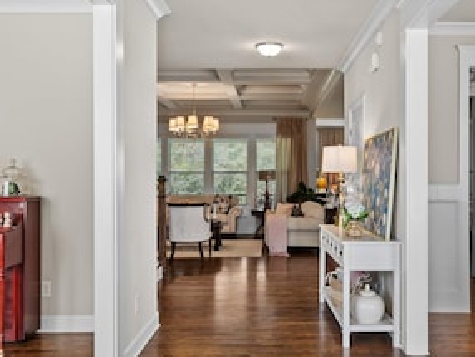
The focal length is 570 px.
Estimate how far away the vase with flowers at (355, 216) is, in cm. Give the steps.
Opposite edges: (356, 199), (354, 237)
True size ≈ 31.3 cm
Size in pixels = √((356 - 354)² + (237 - 199)²) = 38 px
Distance = focal length × true size / size in pixels = 570 × 31.3 / 38 = 469.5 cm
